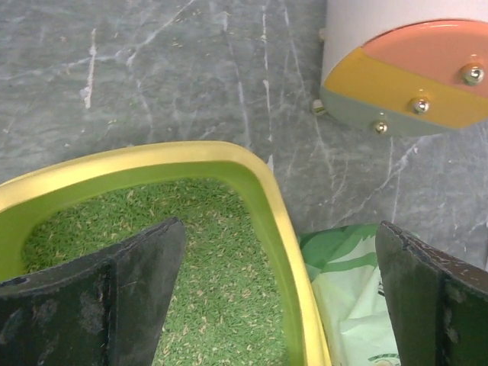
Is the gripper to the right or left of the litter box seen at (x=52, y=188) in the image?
Right
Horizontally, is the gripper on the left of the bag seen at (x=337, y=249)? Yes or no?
Yes
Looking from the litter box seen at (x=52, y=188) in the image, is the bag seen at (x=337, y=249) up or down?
Down
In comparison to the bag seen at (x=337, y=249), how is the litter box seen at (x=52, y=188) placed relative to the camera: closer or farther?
Closer
